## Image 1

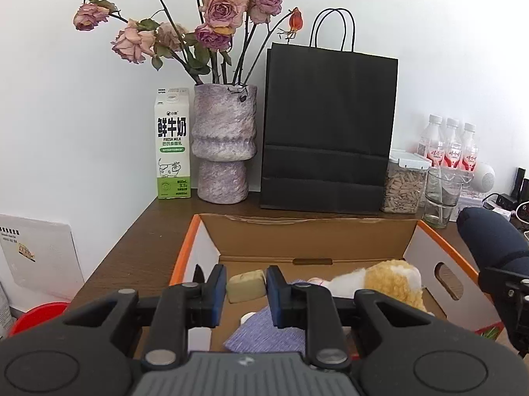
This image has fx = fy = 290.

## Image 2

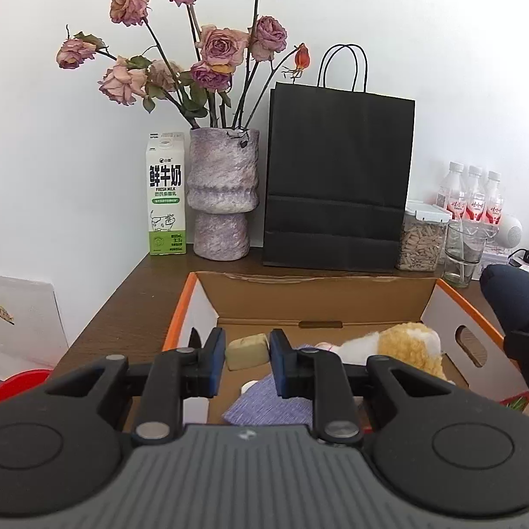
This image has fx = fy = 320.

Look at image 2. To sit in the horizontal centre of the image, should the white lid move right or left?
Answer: left
